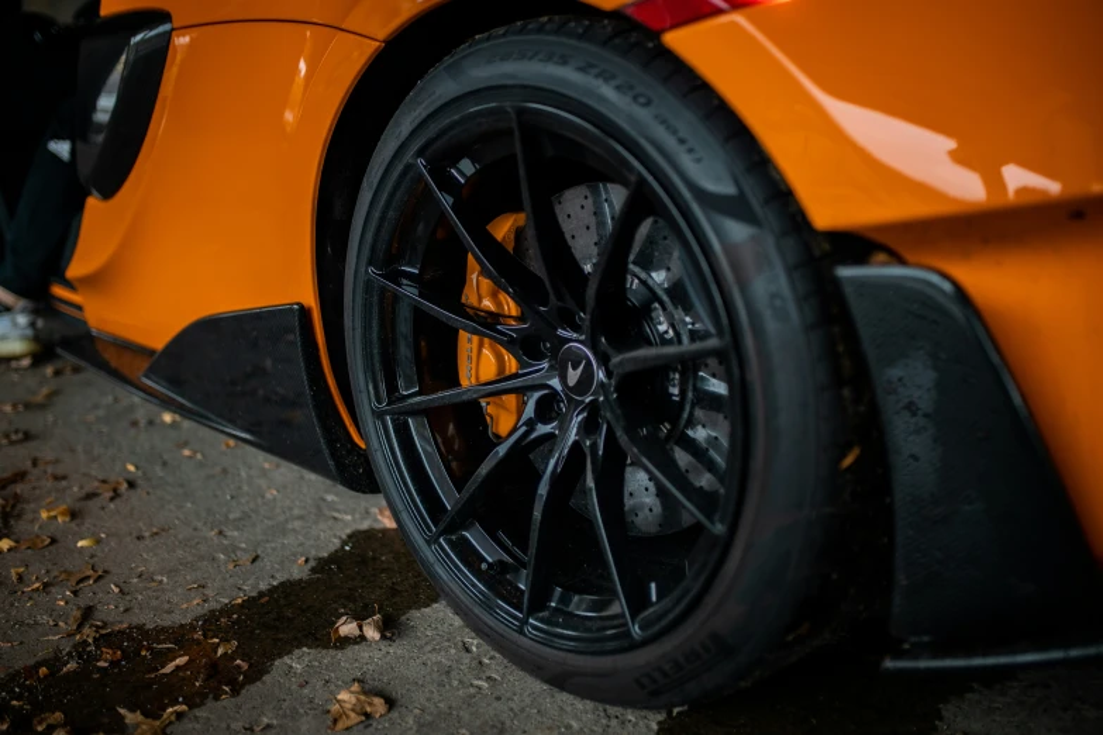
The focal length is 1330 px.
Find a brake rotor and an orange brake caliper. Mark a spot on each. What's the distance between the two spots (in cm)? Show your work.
Brake rotor: pixel (661, 327), depth ≈ 135.9 cm
Orange brake caliper: pixel (483, 348), depth ≈ 151.2 cm
Difference across the image ≈ 19.0 cm
Depth difference = 151.2 - 135.9 = 15.3 cm
Straight-line distance = √(difference across the image² + depth difference²) = √(19.0² + 15.3²) = 24.4 cm
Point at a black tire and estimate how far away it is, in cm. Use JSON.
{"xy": [758, 323], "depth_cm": 115.6}
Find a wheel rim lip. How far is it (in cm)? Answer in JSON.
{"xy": [597, 393], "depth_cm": 132.5}
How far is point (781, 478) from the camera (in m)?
1.16
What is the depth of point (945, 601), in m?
1.18
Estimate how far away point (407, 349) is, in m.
1.54
